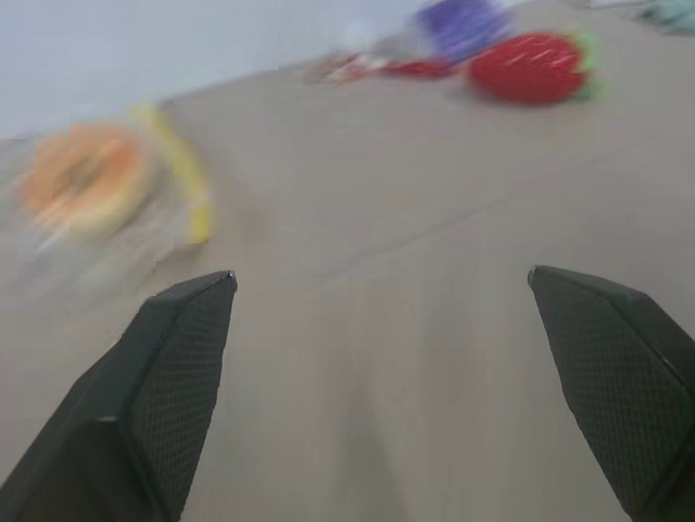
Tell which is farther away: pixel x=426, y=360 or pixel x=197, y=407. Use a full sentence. Seen from the camera, of pixel x=426, y=360 and pixel x=197, y=407 the further one is pixel x=426, y=360.
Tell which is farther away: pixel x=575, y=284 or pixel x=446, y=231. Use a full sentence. Seen from the camera, of pixel x=575, y=284 and pixel x=446, y=231 the further one is pixel x=446, y=231.
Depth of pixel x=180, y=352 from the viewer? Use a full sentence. Pixel x=180, y=352 appears at a camera distance of 7.0 centimetres.
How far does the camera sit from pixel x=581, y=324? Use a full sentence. Seen from the camera, pixel x=581, y=324 lies at a depth of 8.1 centimetres.
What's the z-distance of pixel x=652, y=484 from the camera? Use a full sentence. From the viewpoint of this photo, pixel x=652, y=484 is 6.2 centimetres away.
